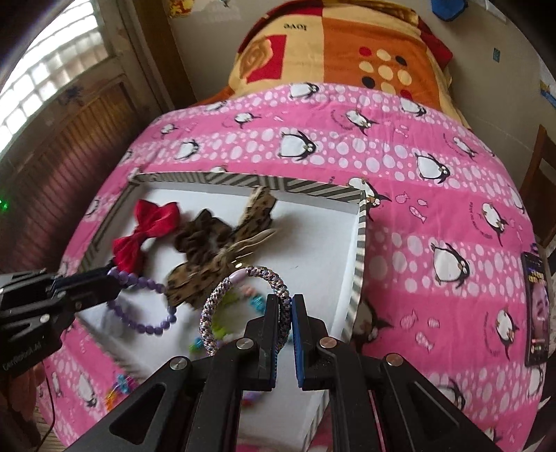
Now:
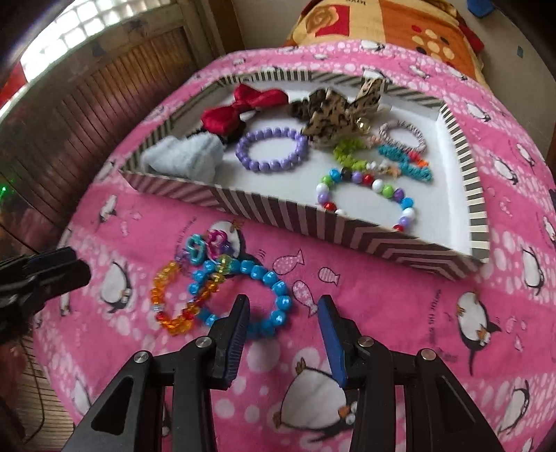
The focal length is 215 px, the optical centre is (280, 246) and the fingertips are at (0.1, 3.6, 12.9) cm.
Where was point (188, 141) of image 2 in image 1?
[95, 308]
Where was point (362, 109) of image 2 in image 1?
[240, 242]
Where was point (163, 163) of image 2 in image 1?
[88, 320]
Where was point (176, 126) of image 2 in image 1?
[100, 248]
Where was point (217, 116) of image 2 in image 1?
[121, 251]
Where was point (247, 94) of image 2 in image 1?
[146, 215]
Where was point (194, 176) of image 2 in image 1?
[106, 334]
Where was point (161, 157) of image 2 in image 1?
[86, 316]
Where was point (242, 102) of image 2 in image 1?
[140, 229]
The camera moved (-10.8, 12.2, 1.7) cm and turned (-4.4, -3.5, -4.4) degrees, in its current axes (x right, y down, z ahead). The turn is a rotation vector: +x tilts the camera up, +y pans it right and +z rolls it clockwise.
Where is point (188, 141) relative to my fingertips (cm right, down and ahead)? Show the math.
Match in image 1: (95, 308)
Lens distortion: too large to triangulate
Depth by eye ≈ 16.4 cm
Right of the camera ≈ -8.2 cm
Down from the camera ≈ -9.5 cm
Offset = (right, down, depth) - fingertips = (-8.2, -9.5, 16.4) - (0.1, 3.6, 12.9) = (-8.3, -13.1, 3.5) cm
Would the fingertips close on that exact spot? no
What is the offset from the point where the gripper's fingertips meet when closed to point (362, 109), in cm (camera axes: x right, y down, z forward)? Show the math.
Match in image 1: (240, 242)
Lens distortion: too large to triangulate
Depth by eye ≈ 17.8 cm
Right of the camera ≈ 8.6 cm
Down from the camera ≈ -14.3 cm
Offset = (right, down, depth) - fingertips = (8.6, -14.3, 17.8) - (0.1, 3.6, 12.9) = (8.5, -17.9, 4.9) cm
Would the fingertips close on that exact spot? no
